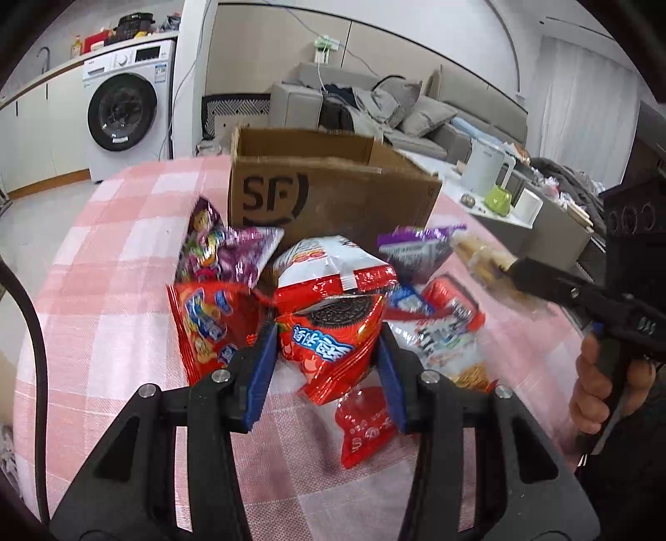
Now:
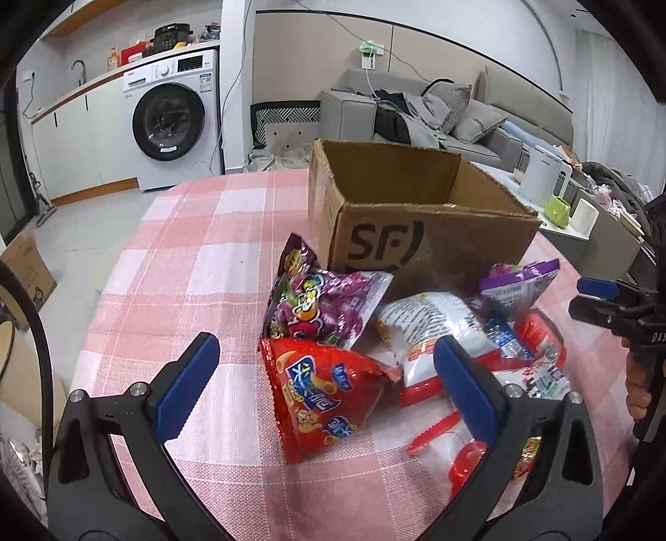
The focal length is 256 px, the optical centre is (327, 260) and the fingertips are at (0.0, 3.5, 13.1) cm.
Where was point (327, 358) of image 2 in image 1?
[214, 288]
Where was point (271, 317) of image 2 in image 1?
[181, 268]
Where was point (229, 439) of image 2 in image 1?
[141, 378]
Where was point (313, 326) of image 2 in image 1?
[213, 272]
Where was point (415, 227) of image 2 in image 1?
[299, 178]
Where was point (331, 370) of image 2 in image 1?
[214, 295]
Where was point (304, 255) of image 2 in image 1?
[209, 214]
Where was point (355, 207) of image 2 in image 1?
[243, 161]
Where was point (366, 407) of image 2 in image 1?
[248, 331]
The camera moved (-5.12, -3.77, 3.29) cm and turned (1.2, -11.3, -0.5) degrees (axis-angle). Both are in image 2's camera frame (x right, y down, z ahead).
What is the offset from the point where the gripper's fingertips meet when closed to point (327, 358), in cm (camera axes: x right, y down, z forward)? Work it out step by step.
Match in image 1: (214, 288)
Lens distortion: small
With the camera's turn undone = (214, 288) rotated by (-1.2, 11.3, 0.5) degrees = (270, 291)
Disparity in y = 291 - 358 = -67 px
Pixels from centre = 291 - 260 = 31 px
Depth = (focal length × move down - pixels from centre × move ahead) / disparity = (256 × (-3.77) - 31 × 3.29) / (-67) = (-965.12 - 101.99) / (-67) = -1067.11 / (-67) = 15.9 cm
Right of the camera ≈ 0.0 cm
Down from the camera ≈ 6.4 cm
Offset = (right, down, depth) - fingertips = (0.0, 6.4, 15.9) - (0.0, 3.5, 13.1) = (0.0, 2.9, 2.8) cm
Between the fingers? no
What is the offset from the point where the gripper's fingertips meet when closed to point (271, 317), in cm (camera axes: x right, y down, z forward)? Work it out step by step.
Match in image 1: (181, 268)
Lens distortion: large, but it mostly cancels out here
With the camera's turn undone = (181, 268) rotated by (-1.2, 11.3, 0.5) degrees = (242, 272)
Disparity in y = 272 - 317 = -45 px
Pixels from centre = 272 - 260 = 12 px
Depth = (focal length × move down - pixels from centre × move ahead) / disparity = (256 × (-3.77) - 12 × 3.29) / (-45) = (-965.12 - 39.48) / (-45) = -1004.6 / (-45) = 22.3 cm
Right of the camera ≈ -5.0 cm
Down from the camera ≈ 5.1 cm
Offset = (right, down, depth) - fingertips = (-5.0, 5.1, 22.3) - (0.0, 3.5, 13.1) = (-5.0, 1.6, 9.2) cm
Between the fingers? no
